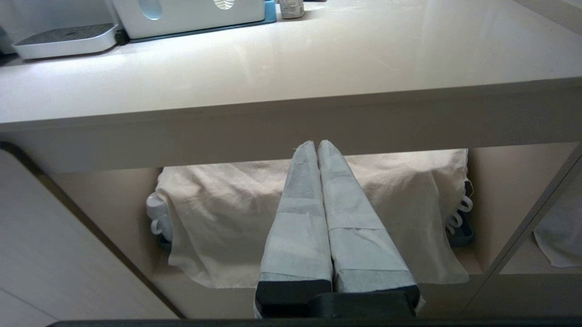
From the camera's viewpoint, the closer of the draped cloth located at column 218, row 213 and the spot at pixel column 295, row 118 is the spot at pixel column 295, row 118.
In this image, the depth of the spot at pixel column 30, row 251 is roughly 63.4 centimetres.
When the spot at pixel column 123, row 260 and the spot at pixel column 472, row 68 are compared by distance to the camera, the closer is the spot at pixel column 472, row 68.
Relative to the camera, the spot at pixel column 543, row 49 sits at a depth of 38.7 centimetres.
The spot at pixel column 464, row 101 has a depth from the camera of 35.9 centimetres.
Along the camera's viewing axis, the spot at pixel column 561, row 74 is 33.9 centimetres out.
